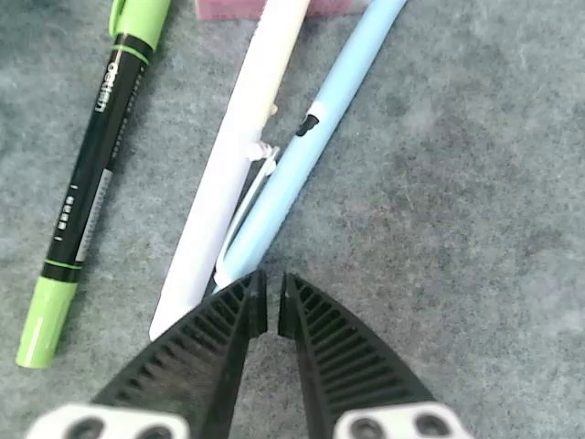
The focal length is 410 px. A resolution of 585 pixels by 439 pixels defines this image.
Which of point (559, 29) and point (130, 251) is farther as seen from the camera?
point (559, 29)

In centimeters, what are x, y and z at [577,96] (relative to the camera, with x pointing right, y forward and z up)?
(10.8, 15.4, 4.4)

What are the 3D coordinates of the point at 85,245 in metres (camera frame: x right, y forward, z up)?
(-0.059, 0.122, -0.009)

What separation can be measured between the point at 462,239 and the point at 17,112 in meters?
0.150

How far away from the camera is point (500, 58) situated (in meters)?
0.151

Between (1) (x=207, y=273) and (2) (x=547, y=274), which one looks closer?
(1) (x=207, y=273)

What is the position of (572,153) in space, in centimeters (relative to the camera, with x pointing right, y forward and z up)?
(10.5, 15.3, 2.2)

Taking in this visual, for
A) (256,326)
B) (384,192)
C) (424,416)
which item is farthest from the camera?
(384,192)

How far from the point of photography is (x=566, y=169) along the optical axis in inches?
5.98

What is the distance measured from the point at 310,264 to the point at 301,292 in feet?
0.073

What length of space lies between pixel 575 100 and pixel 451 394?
0.116 m

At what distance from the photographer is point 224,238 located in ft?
0.414

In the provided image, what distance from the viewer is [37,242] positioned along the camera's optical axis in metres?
0.126

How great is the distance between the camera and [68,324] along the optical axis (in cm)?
12.6

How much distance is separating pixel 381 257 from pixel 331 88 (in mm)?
58

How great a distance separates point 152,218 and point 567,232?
145 millimetres

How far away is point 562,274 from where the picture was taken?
149 millimetres

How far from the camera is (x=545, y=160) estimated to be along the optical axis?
0.495 feet

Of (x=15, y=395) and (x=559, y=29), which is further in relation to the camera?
(x=559, y=29)

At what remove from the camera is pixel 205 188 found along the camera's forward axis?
0.120 metres

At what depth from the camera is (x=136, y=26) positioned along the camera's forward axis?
0.405 feet

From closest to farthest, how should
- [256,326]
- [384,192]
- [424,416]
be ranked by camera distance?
[424,416], [256,326], [384,192]
